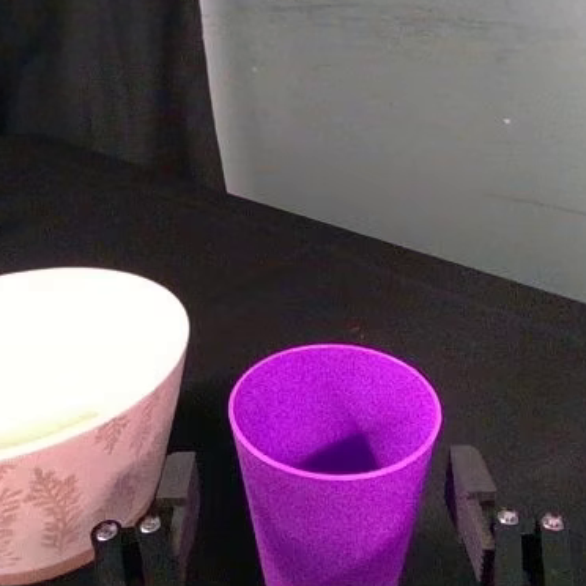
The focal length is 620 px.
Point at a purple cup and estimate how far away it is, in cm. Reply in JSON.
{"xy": [334, 422], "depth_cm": 22.5}
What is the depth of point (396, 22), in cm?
75.4
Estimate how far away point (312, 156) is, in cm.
91.9
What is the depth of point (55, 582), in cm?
22.7
